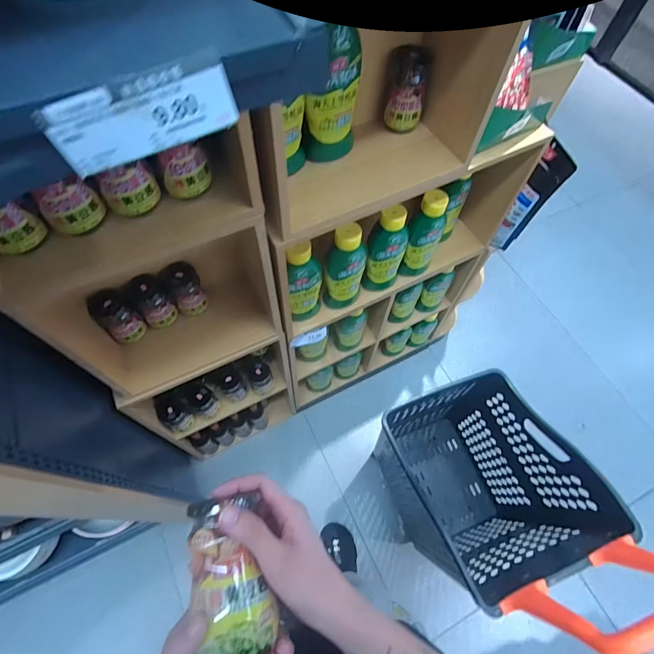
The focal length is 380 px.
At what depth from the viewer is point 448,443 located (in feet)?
4.704

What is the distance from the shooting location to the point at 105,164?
9.14 inches

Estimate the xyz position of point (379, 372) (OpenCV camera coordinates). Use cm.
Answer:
(22.7, 19.5, 165.1)

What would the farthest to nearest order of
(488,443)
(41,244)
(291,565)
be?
(488,443) → (41,244) → (291,565)

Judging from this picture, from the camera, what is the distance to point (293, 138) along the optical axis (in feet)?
2.049

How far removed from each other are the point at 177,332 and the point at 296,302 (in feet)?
0.958

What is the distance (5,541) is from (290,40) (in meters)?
1.299

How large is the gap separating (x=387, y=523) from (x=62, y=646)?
3.803 ft

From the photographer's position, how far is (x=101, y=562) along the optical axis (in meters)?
1.225

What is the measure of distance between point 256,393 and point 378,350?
1.822 feet

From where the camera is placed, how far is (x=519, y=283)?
6.180 ft

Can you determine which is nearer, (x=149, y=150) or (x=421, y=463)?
(x=149, y=150)

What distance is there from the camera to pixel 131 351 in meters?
0.845

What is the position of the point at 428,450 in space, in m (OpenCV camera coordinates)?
(0.375, 0.457, 1.422)

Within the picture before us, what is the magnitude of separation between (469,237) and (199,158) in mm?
806

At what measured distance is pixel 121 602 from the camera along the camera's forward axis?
4.227 ft

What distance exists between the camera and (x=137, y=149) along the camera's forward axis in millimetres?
233

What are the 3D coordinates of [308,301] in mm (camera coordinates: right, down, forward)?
(-44, -59, 899)

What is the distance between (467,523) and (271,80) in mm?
1464

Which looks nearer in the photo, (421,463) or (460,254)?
(460,254)

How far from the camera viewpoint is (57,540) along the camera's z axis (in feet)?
3.733

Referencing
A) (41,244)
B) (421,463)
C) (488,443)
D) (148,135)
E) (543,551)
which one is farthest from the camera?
(421,463)

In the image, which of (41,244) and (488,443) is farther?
(488,443)
